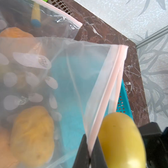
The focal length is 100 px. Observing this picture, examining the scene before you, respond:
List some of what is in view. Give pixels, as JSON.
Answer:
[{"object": "pale oval prints", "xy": [32, 60]}, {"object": "zipper bag", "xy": [39, 78]}]

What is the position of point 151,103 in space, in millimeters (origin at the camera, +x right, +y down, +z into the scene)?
(484, 134, 713)

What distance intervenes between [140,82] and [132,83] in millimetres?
116

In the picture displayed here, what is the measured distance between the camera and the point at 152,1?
50.8cm

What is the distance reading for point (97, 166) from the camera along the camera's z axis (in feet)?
0.202

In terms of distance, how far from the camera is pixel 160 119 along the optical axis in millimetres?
659

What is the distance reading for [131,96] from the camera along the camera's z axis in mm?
586

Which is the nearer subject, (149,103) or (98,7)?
(98,7)

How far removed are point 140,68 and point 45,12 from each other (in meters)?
0.791

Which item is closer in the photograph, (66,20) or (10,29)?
(10,29)

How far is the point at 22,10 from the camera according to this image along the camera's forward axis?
0.744 feet

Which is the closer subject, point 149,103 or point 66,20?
point 66,20

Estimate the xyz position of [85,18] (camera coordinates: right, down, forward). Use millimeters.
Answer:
(10, -301, 497)

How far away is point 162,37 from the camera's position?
696mm

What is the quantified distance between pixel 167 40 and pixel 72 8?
0.665 m

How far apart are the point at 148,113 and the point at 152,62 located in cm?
35.4

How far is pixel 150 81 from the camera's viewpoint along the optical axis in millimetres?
731

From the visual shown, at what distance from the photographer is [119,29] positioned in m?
0.680
